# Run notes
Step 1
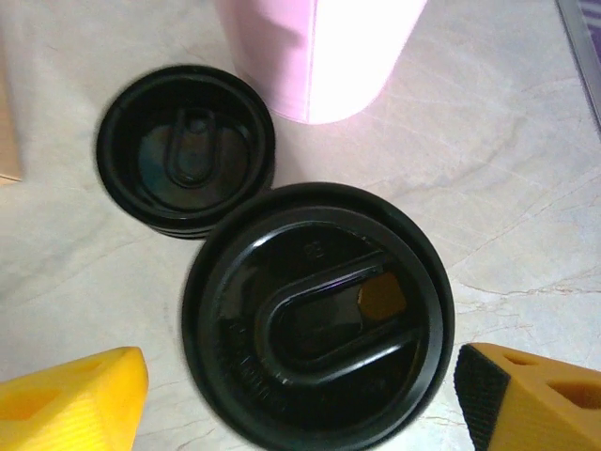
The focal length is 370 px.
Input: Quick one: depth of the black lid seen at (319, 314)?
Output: The depth is 11.2 cm.
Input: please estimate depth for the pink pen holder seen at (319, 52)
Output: Estimated at 14.8 cm.
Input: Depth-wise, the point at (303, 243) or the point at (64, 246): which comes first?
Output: The point at (303, 243), it seems.
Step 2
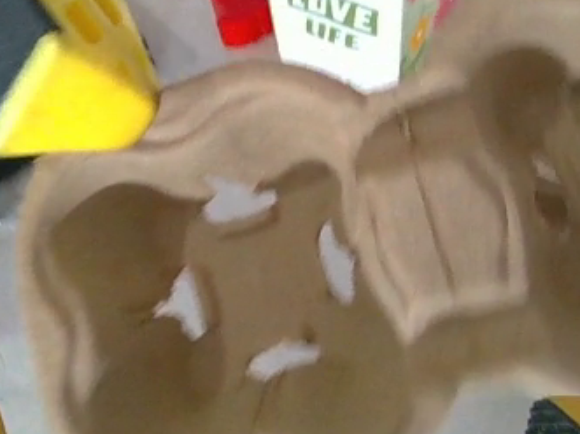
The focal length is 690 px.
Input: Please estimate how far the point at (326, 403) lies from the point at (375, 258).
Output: Approximately 4.1 cm.
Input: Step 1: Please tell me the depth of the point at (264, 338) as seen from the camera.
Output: That's 10.7 cm.
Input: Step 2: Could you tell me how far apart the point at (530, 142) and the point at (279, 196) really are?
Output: 6.9 cm or so.
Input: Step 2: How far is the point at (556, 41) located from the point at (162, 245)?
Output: I get 11.7 cm.
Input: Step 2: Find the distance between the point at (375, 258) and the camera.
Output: Roughly 16.2 cm from the viewpoint.
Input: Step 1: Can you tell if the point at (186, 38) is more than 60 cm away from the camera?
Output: no
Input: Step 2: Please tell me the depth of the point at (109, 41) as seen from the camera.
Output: Roughly 15.6 cm.
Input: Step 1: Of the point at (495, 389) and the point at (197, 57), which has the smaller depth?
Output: The point at (495, 389), I think.
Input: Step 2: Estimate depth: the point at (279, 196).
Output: 19.9 cm or so.
